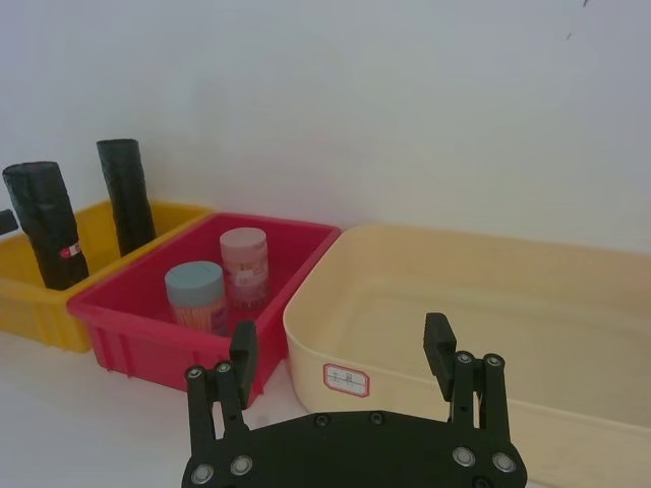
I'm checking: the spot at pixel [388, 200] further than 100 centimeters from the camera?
no
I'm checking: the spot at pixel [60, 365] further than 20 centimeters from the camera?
yes
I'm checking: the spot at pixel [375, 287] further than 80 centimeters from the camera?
no
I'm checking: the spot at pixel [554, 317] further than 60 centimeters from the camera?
no
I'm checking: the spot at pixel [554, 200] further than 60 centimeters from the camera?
no
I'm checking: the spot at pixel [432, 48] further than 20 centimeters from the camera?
yes
